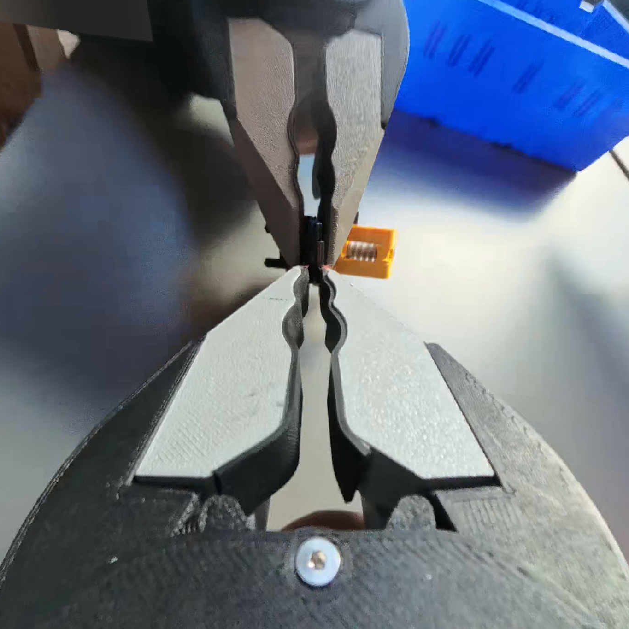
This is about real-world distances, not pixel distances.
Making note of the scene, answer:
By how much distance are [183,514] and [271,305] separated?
61mm

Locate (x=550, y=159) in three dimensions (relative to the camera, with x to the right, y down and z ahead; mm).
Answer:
(257, -169, 400)

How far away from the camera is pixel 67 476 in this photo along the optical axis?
0.212 ft

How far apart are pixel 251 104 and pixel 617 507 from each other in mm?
273

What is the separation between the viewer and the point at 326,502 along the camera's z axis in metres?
0.16

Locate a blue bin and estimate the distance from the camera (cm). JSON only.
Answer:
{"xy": [520, 55], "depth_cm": 31.0}

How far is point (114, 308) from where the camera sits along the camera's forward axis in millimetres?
178

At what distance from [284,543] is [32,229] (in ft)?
0.68

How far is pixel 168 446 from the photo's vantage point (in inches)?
2.75

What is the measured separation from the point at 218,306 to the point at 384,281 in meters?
0.11

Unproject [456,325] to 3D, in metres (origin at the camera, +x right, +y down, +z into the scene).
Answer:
(0.092, 0.007, 0.240)

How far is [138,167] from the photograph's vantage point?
22.7 cm

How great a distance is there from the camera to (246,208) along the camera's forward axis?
23.7 centimetres

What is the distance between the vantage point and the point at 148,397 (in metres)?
0.08

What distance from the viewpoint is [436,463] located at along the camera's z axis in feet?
0.22

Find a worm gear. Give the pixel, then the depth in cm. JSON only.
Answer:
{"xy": [366, 253], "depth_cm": 18.2}
